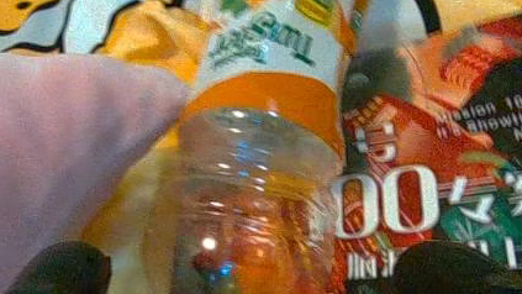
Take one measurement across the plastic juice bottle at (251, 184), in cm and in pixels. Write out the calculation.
Physical size: about 4.8 cm
Edges: (168, 172), (331, 197)
Size in pixels = sqrt((331 - 168)^2 + (197 - 172)^2) = 165 px
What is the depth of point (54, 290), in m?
0.077
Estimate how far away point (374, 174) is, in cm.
16.6
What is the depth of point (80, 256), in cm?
9.2
